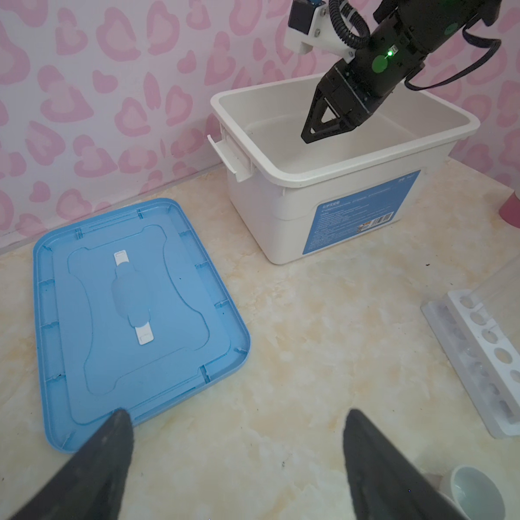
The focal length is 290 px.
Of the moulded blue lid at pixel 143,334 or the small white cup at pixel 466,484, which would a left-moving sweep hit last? the moulded blue lid
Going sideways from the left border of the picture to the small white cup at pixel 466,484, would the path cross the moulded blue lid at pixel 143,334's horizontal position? yes
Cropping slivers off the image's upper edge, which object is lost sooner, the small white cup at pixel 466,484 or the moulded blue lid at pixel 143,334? the moulded blue lid
